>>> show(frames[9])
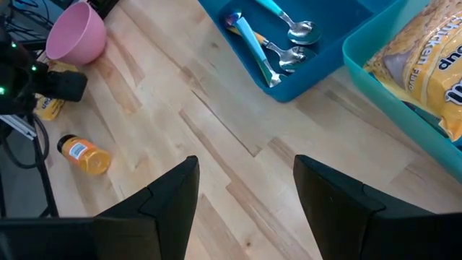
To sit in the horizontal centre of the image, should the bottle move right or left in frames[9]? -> right
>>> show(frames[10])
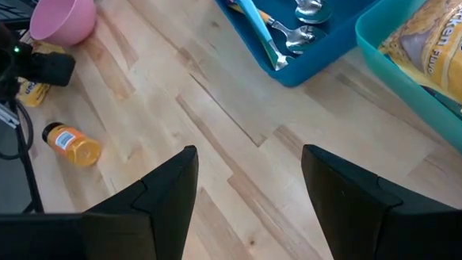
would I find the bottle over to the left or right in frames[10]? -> left
